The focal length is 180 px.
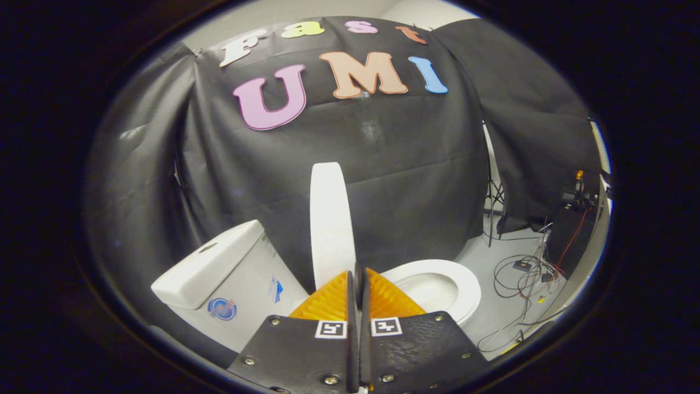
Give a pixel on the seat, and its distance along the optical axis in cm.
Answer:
(443, 284), 41.1 cm

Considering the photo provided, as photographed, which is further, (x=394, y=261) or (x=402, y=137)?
(x=394, y=261)

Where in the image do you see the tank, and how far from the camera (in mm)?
(219, 268), 178 mm

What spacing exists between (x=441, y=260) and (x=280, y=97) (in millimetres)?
876

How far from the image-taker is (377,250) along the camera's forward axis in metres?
0.773

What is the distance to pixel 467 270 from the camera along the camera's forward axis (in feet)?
1.203

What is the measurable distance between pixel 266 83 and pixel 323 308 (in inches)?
33.64

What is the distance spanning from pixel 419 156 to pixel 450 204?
12.35 inches

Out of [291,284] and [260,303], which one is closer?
[260,303]

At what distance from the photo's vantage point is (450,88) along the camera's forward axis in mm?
685

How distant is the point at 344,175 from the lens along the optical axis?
2.225 ft

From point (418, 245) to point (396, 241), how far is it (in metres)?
0.129

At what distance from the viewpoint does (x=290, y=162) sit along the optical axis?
0.627 metres

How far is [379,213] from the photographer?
0.733 m

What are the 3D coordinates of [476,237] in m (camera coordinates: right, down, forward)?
(0.909, 0.282, 1.094)

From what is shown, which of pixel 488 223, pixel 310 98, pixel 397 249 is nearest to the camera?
pixel 310 98

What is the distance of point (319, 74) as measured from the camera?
54.3 centimetres

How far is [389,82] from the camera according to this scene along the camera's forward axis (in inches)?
24.51

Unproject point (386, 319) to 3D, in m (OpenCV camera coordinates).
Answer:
(0.015, 0.063, 0.067)
